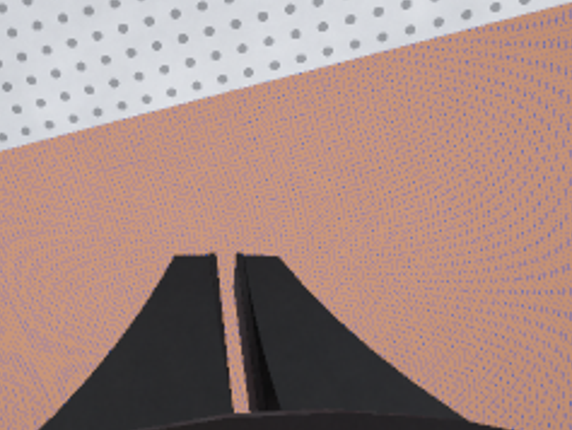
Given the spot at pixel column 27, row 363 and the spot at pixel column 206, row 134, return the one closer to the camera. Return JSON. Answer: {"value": "spot at pixel column 206, row 134"}
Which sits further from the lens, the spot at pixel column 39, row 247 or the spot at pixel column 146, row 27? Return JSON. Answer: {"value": "spot at pixel column 39, row 247"}
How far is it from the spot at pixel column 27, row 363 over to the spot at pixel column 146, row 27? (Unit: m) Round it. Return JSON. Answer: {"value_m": 1.3}
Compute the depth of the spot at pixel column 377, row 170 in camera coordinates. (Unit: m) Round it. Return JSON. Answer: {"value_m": 1.5}
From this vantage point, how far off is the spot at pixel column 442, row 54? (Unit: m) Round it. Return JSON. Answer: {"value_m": 1.4}
